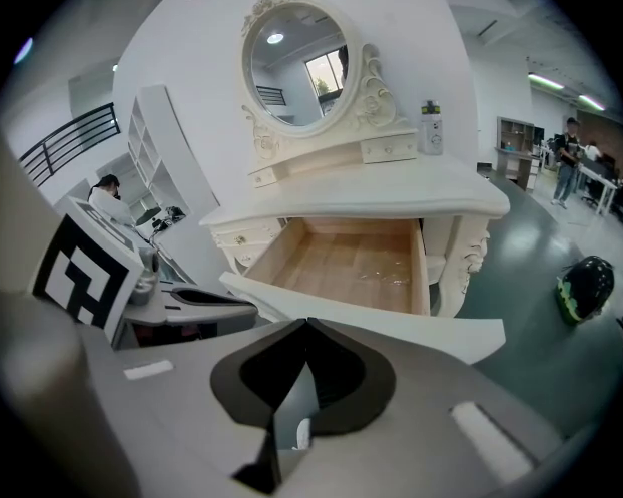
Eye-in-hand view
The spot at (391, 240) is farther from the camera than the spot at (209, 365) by 0.296 m.
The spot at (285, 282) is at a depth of 0.345 m.
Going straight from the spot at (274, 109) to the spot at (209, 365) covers 0.851 m.
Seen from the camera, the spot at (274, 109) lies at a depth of 0.533 m.
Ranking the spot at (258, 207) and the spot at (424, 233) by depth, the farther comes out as the spot at (258, 207).
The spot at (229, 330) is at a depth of 0.124 m.
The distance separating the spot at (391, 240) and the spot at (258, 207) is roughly 0.374 m.
